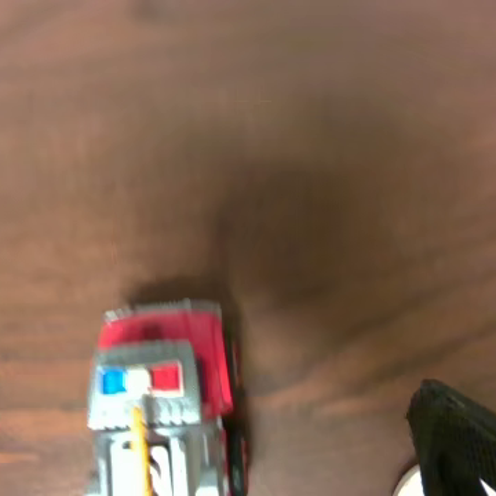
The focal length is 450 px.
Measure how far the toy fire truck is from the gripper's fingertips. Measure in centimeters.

6.5 cm

